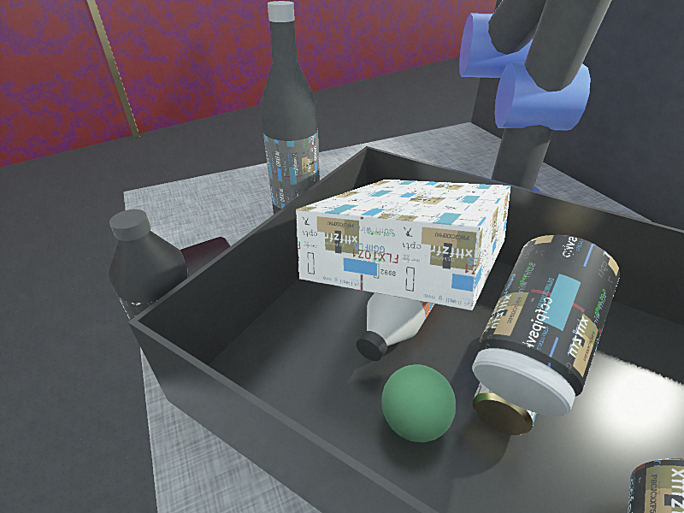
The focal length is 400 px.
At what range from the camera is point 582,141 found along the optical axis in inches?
29.30

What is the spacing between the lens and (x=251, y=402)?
0.916 ft

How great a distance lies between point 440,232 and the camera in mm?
304

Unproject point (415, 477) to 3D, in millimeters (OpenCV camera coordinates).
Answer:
(64, 192, 352)

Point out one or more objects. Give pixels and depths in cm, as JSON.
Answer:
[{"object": "ball", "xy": [418, 403], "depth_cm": 34.0}, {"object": "box", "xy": [406, 239], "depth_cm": 31.8}, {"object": "bottle", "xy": [288, 114], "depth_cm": 51.4}, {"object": "jar", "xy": [547, 324], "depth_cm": 30.4}]

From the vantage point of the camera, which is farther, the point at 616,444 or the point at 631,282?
the point at 631,282

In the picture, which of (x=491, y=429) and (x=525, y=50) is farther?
(x=525, y=50)

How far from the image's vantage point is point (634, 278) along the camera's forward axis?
486mm

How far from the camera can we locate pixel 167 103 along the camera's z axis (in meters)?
2.540

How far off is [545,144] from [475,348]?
0.320 meters

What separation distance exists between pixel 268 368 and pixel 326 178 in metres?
0.244

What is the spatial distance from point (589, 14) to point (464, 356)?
0.402 meters

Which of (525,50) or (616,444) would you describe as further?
(525,50)

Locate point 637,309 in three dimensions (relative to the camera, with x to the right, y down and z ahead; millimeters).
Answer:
(368, 67, 505)

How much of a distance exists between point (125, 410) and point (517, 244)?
1.095m

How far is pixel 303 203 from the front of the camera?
0.493 meters

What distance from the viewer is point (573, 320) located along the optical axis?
306 mm

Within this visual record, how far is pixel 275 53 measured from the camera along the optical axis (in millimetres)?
491
